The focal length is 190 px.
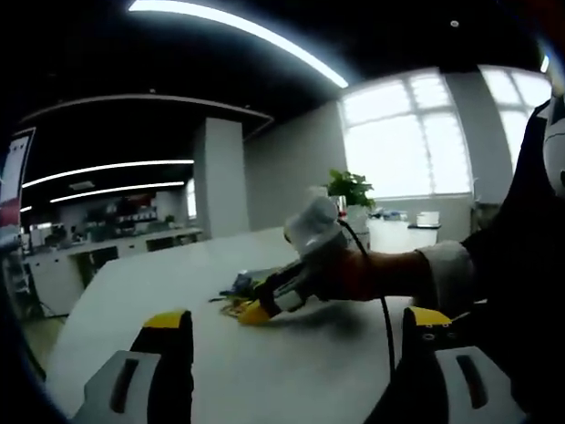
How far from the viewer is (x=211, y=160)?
2858 mm

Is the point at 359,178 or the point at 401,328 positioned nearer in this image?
the point at 401,328

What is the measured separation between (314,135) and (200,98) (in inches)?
75.44

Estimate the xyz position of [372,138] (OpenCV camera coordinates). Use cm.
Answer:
(124.3, -106.2, 238.3)

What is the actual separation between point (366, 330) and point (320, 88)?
11.387 ft

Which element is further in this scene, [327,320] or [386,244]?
[386,244]

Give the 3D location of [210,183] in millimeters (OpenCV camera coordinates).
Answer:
(-1107, -444, 2837)

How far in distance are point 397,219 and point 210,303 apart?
4.227 feet

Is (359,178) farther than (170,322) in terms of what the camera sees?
Yes

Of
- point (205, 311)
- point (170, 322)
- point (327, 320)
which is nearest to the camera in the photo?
point (170, 322)

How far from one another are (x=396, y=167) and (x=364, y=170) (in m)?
0.473

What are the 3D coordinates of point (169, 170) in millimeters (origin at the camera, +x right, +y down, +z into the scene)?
(-3323, -1235, 4886)

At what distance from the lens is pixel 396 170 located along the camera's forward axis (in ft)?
7.196

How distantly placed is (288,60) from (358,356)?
2929 millimetres

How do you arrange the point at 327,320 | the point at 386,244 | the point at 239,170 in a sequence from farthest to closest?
the point at 239,170
the point at 386,244
the point at 327,320

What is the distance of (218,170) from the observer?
9.611ft

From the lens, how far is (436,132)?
1.715 meters

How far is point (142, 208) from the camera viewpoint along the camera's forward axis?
4.186 metres

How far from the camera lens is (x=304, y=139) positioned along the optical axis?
313.3 centimetres

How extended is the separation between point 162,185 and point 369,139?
5.236 meters

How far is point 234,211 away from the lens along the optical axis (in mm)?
3093

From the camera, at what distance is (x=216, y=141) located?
2911mm

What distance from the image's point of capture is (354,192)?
1113mm
